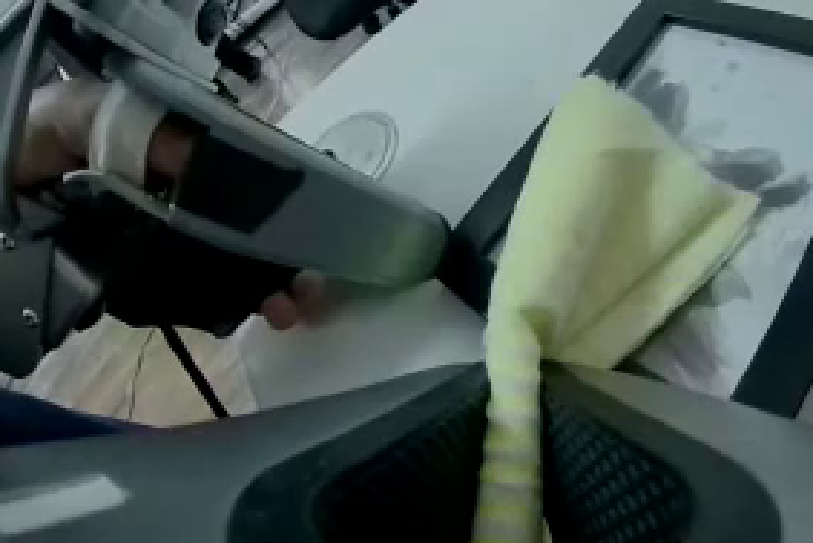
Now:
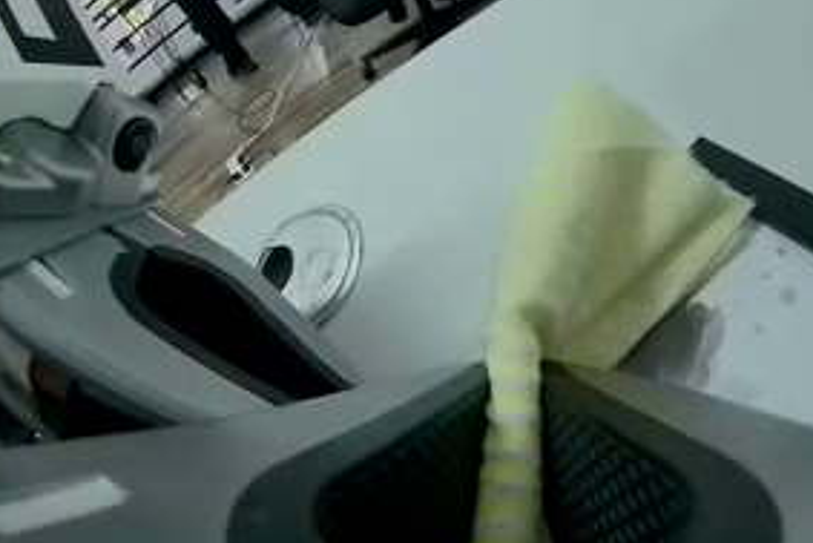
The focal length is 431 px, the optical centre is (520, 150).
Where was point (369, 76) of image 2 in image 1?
hidden
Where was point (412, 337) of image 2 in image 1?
[451, 175]
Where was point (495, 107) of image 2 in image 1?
[491, 18]
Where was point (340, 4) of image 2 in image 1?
[315, 21]
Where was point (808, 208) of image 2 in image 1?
[738, 16]
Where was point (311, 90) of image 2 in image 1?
hidden
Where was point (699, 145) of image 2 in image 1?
out of view
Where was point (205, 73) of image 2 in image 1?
hidden
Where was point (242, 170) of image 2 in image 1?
hidden
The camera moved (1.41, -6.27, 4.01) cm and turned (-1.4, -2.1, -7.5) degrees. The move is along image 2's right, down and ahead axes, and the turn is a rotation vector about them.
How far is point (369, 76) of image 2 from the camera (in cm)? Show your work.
In image 1: hidden, so can't triangulate
Depth by eye ≈ 167.0 cm
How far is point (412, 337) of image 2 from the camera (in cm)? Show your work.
In image 1: (451, 175)
Lens distortion: too large to triangulate
Depth by eye ≈ 14.2 cm
